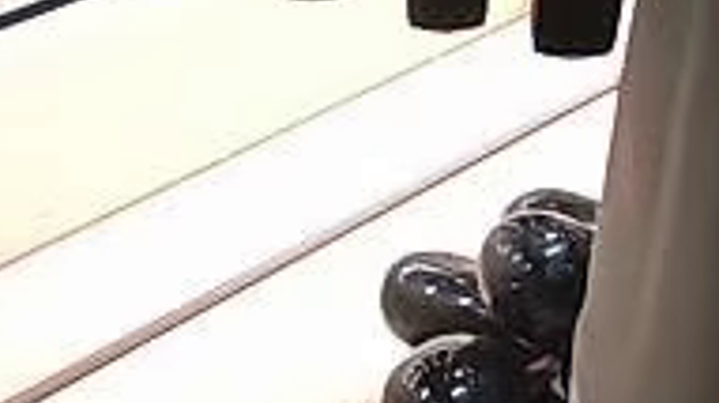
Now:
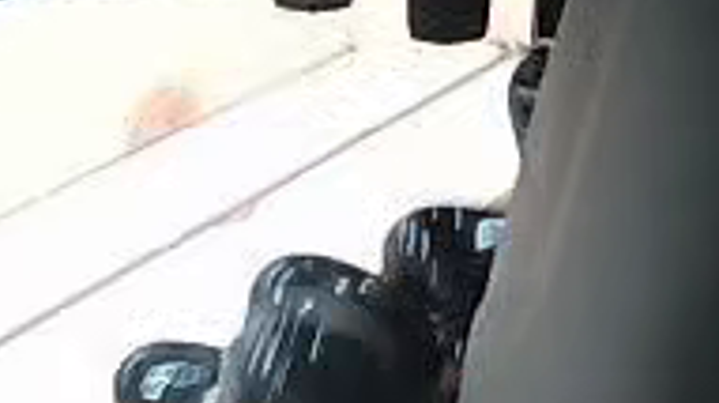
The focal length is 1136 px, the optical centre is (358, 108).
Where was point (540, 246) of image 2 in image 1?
on the gripper
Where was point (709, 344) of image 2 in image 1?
on the gripper
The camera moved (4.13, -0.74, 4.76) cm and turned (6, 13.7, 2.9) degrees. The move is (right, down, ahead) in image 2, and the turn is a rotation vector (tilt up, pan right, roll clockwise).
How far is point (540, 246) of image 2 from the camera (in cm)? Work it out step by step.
Same point in image 1: it moves with the camera, so can't triangulate
Depth by eye ≈ 7.5 cm
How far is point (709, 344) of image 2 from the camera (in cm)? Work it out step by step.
Same point in image 1: it moves with the camera, so can't triangulate
Depth by eye ≈ 6.2 cm
